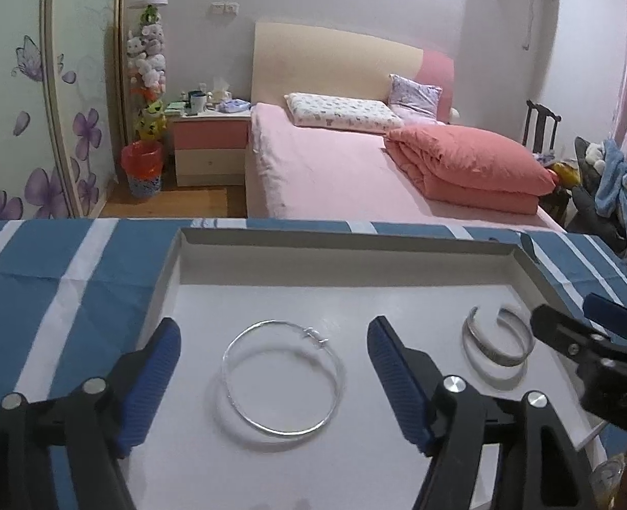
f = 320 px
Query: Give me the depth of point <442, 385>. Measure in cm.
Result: approximately 7.3 centimeters
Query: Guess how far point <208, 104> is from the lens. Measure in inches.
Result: approximately 64.9 inches
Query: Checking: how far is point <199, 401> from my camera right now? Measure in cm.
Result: approximately 15.1 centimeters
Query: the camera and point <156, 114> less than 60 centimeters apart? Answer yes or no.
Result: no
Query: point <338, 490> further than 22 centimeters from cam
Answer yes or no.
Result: no
